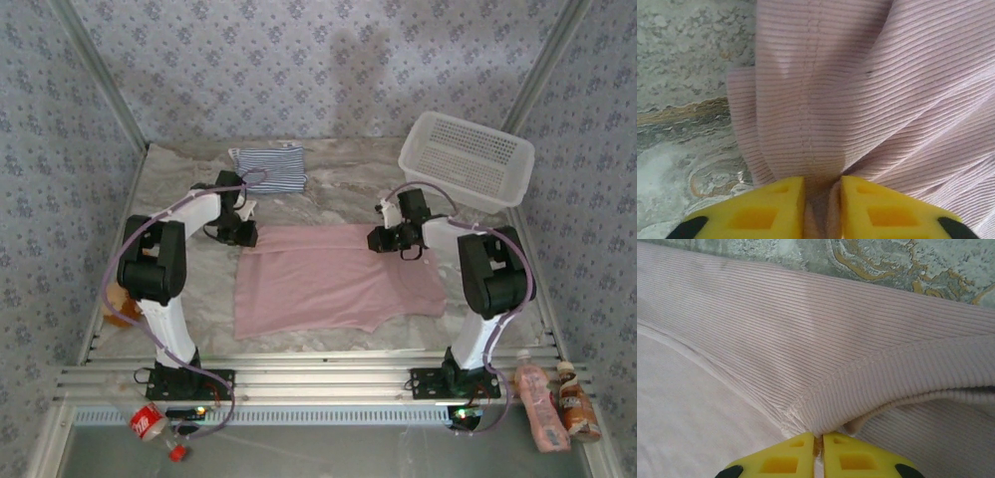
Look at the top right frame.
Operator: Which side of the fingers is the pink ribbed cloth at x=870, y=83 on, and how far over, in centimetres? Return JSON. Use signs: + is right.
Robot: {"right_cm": 1.4}
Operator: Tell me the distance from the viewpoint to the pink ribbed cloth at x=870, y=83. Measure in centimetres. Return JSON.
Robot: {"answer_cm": 7.8}
